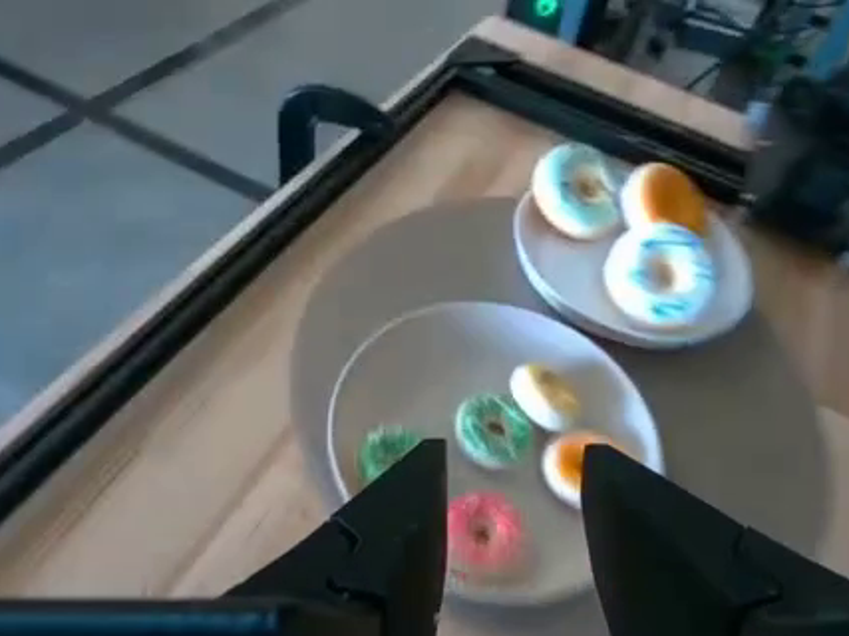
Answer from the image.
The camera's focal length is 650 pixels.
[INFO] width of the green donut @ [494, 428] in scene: 5 centimeters.
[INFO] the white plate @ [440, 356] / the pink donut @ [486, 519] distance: 12 centimeters.
